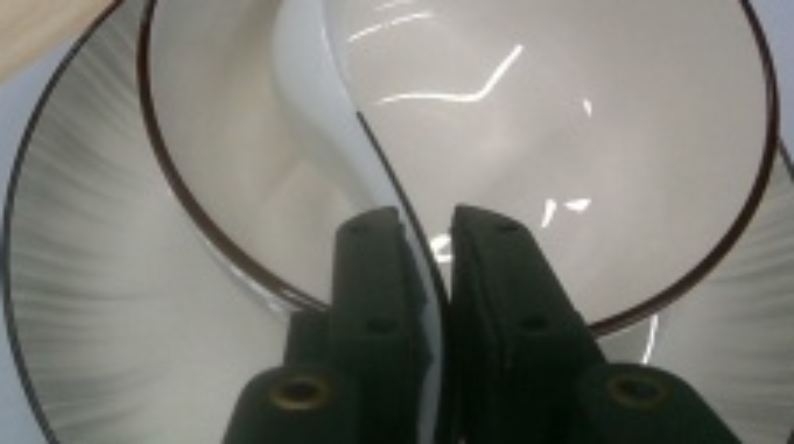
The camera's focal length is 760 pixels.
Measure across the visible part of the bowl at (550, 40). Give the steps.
Actual span ~ 11.5 cm
Edges: (145, 47), (776, 98)
Span in pixels = sqrt((776 - 145)**2 + (98 - 47)**2) = 633 px
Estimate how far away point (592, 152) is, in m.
0.185
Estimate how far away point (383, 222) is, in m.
0.106
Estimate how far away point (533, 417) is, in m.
0.076
